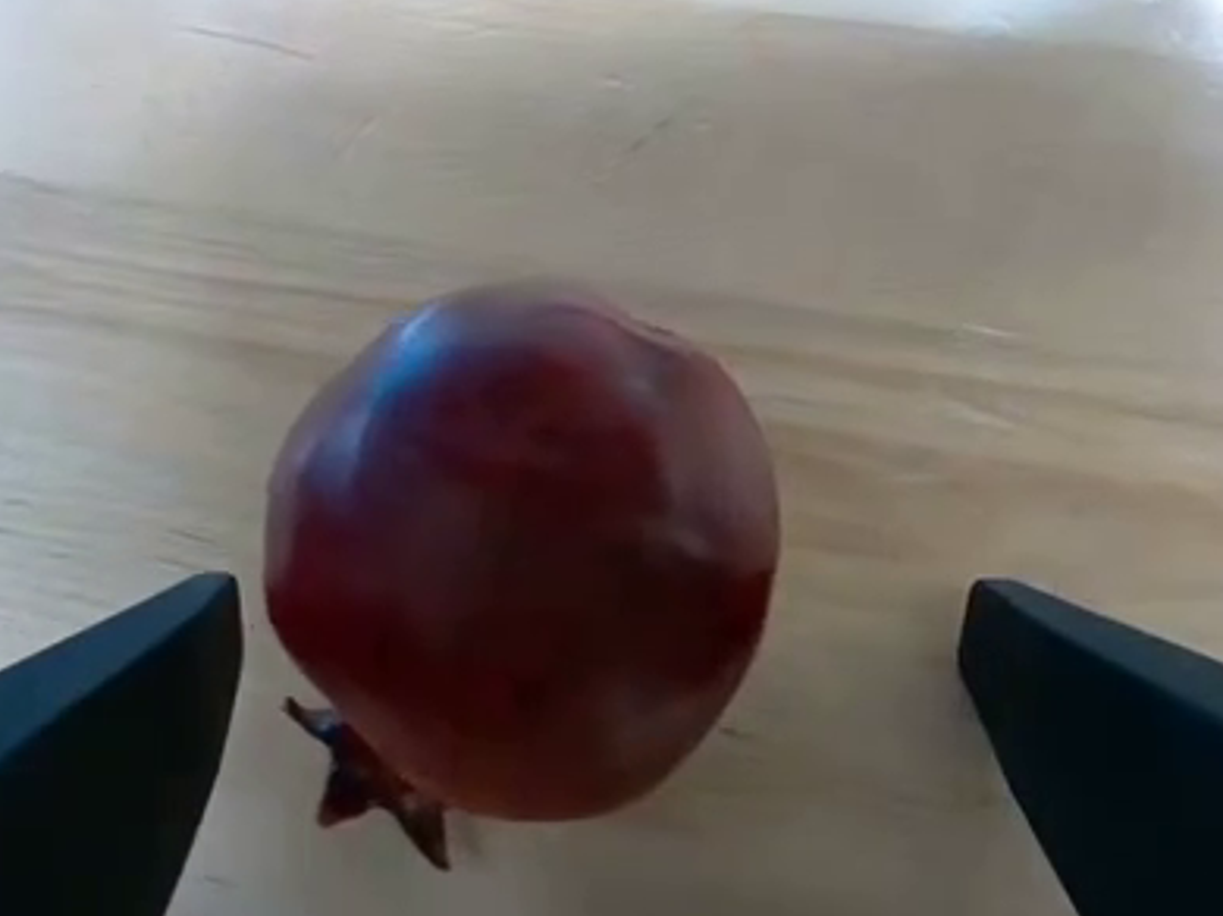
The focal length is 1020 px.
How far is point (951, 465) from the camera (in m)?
0.119
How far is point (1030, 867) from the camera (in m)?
0.103
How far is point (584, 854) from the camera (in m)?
0.109
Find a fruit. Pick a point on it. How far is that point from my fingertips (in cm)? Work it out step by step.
Where the fingertips would meet: at (606, 622), depth ≈ 11.0 cm
Fruit: at (522, 484), depth ≈ 7.9 cm
Ahead = object depth - fingertip depth = 7.9 - 11.0 = -3.1 cm
Right of the fingertips ≈ -0.9 cm
Down from the fingertips ≈ -1.6 cm
Total distance = sqrt(ahead^2 + right^2 + down^2) = sqrt((-3.1)^2 + (-0.9)^2 + (-1.6)^2) = 3.6 cm
